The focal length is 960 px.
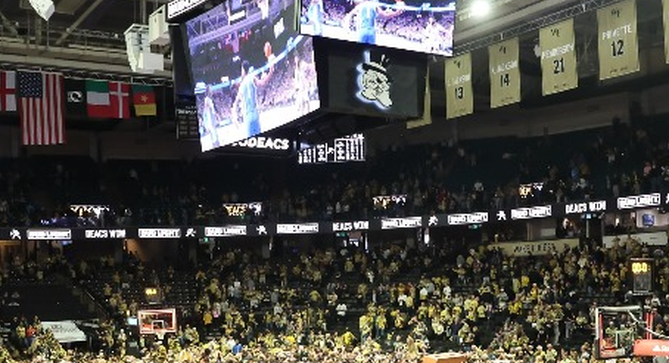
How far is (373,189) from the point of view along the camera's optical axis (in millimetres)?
41277

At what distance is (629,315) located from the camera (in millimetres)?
23473

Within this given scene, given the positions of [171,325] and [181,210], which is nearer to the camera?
[171,325]

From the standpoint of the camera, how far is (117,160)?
44.9m

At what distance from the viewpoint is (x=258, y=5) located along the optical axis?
54.1 ft

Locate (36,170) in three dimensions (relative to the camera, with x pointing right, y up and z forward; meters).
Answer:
(-13.11, 0.48, 42.03)

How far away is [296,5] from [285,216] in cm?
2604

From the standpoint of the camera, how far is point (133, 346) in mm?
31649

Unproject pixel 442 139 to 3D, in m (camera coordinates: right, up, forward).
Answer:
(4.91, 1.89, 43.81)

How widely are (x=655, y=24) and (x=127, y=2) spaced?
1760 centimetres

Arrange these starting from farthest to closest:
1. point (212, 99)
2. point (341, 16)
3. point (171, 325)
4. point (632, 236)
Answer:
point (632, 236)
point (171, 325)
point (212, 99)
point (341, 16)

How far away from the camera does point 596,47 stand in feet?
111

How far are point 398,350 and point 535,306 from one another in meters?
4.77

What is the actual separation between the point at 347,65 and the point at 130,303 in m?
23.4

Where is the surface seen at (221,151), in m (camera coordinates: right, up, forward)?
(-2.22, 0.59, 18.86)

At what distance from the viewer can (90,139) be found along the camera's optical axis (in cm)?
4500

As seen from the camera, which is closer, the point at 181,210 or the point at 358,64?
the point at 358,64

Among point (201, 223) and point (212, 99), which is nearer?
point (212, 99)

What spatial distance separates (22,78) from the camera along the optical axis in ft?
96.0

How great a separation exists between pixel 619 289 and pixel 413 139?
17703 mm

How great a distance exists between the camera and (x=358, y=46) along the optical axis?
1580 centimetres

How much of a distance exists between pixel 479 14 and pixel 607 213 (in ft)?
50.9

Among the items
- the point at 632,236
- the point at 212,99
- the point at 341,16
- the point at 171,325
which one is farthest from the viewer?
the point at 632,236
